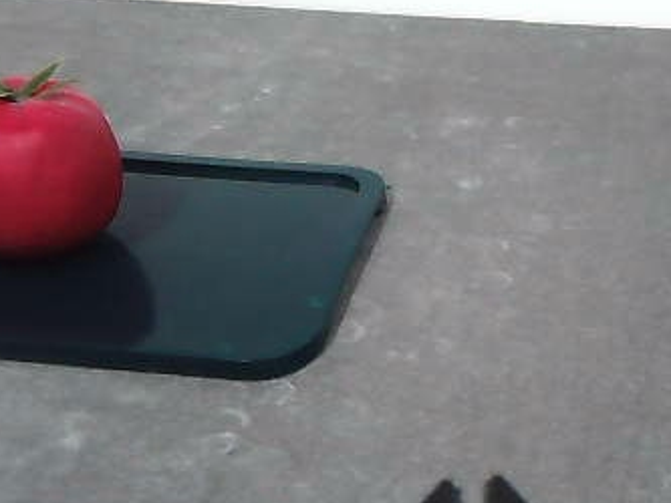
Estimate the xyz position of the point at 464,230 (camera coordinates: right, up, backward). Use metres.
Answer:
(0.060, 0.010, -0.421)

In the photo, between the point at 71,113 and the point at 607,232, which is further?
the point at 607,232

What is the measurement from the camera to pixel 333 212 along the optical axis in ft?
1.425

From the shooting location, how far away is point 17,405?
13.03 inches

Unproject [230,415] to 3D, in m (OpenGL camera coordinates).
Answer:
(-0.036, -0.057, -0.318)

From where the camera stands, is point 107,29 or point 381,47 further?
point 107,29

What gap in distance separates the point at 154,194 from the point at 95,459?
0.600ft

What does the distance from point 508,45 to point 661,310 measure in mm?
339

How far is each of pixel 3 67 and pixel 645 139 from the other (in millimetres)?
410

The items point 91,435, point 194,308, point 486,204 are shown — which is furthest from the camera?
point 486,204

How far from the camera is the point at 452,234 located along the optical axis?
0.420 meters

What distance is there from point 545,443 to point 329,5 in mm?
512

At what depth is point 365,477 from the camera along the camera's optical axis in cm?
28.8

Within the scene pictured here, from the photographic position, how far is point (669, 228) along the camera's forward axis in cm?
41.4

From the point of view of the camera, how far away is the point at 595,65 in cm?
61.1

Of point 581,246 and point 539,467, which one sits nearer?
point 539,467

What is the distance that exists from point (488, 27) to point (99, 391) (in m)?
0.459

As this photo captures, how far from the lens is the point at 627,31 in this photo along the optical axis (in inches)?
26.39

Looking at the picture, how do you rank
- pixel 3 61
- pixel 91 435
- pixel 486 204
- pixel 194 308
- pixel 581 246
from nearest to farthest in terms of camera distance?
pixel 91 435
pixel 194 308
pixel 581 246
pixel 486 204
pixel 3 61

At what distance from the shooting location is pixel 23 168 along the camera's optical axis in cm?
37.0

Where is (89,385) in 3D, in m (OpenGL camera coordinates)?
(-0.086, -0.048, -0.338)

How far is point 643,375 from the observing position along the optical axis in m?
0.323

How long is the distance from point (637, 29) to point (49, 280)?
0.480m
